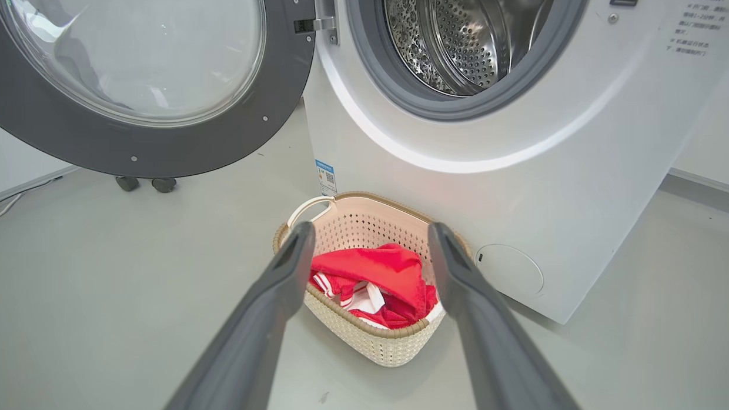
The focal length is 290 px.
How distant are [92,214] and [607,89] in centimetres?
109.6

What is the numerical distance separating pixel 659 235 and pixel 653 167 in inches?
19.33

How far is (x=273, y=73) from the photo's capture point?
0.428 m

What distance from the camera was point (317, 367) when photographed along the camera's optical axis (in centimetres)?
42.4

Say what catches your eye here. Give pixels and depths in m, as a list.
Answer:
- washing machine door (131, 63): 0.331 m

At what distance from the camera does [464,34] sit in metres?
0.646

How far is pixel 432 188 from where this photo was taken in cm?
46.5

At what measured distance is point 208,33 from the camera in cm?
36.0

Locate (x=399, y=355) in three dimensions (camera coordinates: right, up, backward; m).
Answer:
(0.043, -0.190, -0.367)

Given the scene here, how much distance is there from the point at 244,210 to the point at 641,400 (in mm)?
809

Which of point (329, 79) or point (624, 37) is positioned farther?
point (329, 79)

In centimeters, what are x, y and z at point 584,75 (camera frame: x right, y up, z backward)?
(21.8, 12.8, -28.4)

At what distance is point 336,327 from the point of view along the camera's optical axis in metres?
0.403

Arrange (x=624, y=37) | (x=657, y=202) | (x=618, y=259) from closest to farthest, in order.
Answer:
(x=624, y=37)
(x=618, y=259)
(x=657, y=202)

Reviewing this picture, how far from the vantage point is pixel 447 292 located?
0.287 feet

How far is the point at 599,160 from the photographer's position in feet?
0.976

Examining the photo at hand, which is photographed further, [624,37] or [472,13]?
[472,13]

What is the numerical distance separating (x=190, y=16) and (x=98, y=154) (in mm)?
216
